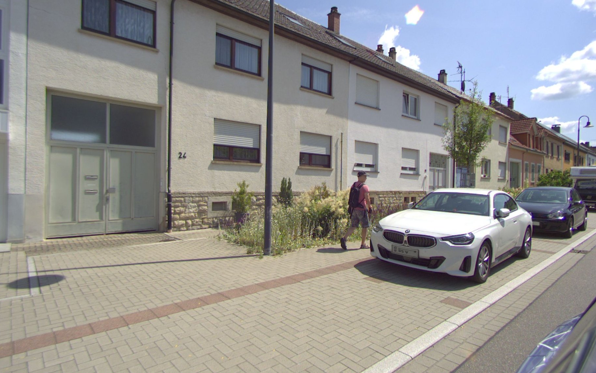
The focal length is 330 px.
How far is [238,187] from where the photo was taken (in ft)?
35.0

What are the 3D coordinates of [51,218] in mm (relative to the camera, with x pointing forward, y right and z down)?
(7652, -5940, 734)

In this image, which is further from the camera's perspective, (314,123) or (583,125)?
(583,125)

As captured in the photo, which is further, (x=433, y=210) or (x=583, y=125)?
(x=583, y=125)

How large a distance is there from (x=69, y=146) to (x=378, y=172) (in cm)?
1235

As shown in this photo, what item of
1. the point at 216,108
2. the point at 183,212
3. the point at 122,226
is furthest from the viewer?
the point at 216,108

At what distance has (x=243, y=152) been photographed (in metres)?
11.4

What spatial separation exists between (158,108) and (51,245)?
170 inches

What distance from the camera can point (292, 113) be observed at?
12.2 meters

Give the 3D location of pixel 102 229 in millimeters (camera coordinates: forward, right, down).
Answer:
(8329, -5112, 1093)

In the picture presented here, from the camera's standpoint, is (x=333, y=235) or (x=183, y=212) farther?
(x=183, y=212)

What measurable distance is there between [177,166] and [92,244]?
3056mm

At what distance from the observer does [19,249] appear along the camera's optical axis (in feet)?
21.0

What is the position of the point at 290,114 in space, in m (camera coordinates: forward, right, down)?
(12.11, -0.28, -2.58)

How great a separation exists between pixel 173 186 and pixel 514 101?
149 feet

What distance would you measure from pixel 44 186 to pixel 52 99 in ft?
6.72

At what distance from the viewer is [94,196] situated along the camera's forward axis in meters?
8.24

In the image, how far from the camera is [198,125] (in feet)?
32.1

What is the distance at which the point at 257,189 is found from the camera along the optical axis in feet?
36.7

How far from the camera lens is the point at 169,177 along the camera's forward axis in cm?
910

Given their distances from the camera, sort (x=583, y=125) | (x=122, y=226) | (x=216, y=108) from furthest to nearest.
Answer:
(x=583, y=125) > (x=216, y=108) > (x=122, y=226)

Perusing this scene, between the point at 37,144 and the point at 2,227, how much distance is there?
1903mm

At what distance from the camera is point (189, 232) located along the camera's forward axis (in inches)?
358
